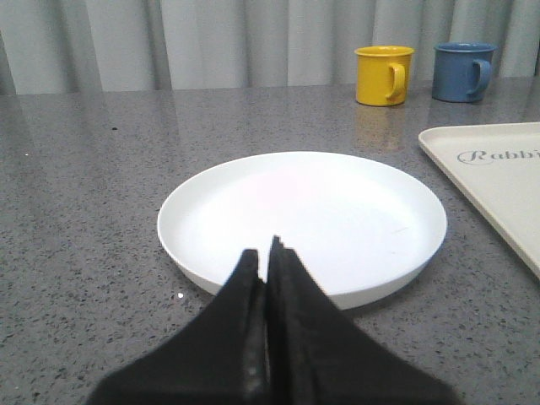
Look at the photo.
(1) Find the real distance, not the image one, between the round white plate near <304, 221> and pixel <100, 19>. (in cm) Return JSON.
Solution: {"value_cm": 54.4}
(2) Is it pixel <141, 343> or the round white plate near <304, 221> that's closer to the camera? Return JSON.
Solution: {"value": "pixel <141, 343>"}
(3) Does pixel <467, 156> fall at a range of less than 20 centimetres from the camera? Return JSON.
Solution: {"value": false}
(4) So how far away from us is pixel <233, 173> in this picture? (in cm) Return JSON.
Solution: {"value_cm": 34.9}
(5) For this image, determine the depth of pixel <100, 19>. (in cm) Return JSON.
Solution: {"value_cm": 65.6}
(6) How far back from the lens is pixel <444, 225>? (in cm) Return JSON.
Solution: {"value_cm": 24.6}
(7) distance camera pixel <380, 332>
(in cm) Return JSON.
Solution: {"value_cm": 19.9}
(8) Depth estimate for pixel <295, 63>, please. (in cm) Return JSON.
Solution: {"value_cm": 68.8}
